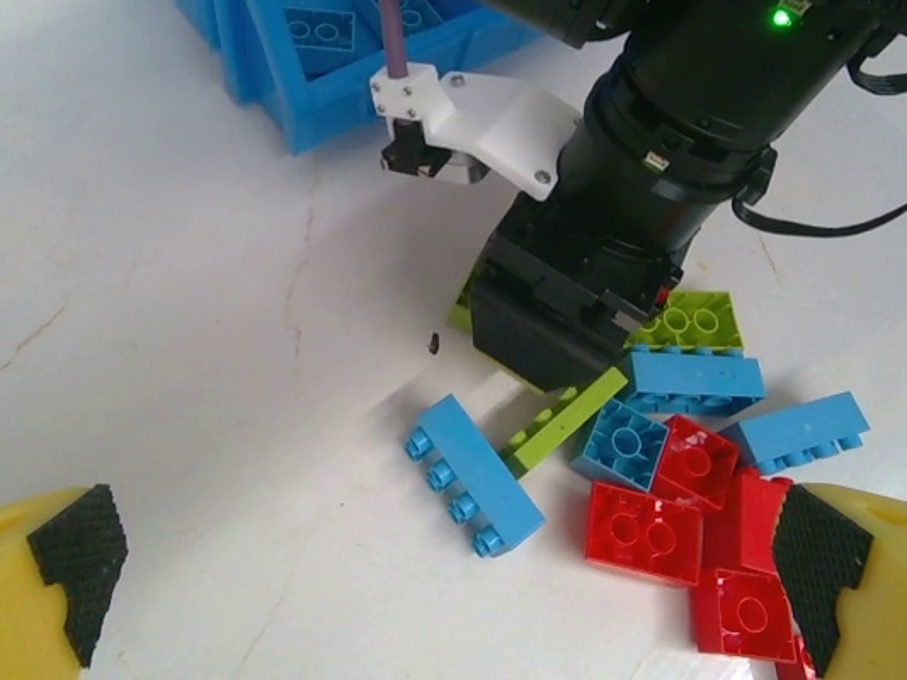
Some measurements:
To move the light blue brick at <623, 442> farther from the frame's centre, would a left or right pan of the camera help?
left

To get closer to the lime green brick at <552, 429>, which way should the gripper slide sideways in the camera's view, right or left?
right

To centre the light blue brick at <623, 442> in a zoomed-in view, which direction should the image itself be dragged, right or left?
left

